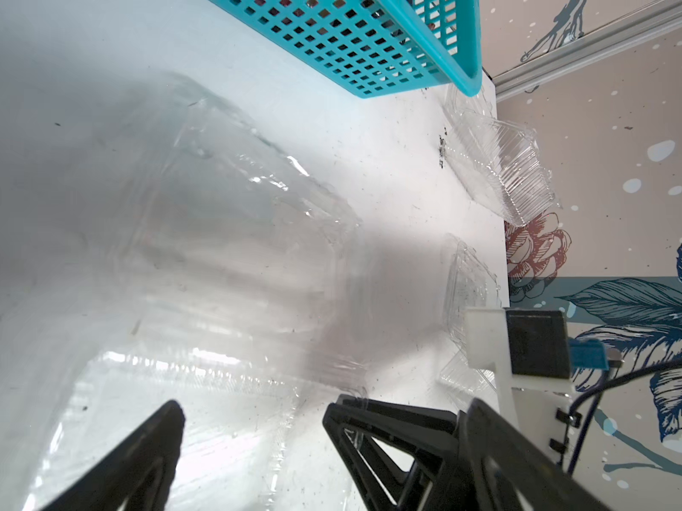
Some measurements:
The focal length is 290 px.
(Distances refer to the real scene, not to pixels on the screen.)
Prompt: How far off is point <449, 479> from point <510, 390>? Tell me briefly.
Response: About 51 millimeters, straight-line.

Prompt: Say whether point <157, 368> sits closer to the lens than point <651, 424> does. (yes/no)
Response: Yes

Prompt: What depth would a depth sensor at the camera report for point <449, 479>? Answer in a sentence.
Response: It's roughly 146 millimeters from the lens.

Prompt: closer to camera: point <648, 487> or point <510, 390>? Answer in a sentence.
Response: I'd say point <510, 390>.

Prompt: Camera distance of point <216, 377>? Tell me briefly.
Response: 178 millimeters.

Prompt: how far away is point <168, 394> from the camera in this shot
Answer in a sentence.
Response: It's 158 millimeters away.

